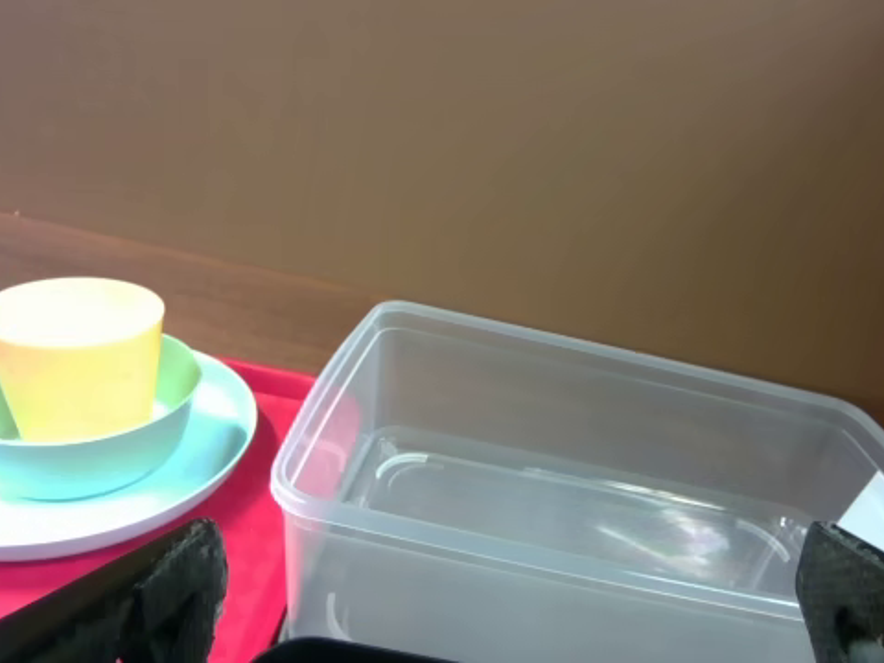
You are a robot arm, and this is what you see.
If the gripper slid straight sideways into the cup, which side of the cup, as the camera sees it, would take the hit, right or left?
right
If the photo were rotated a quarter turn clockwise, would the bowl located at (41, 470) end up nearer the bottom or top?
top
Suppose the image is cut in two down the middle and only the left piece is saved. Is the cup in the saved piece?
yes
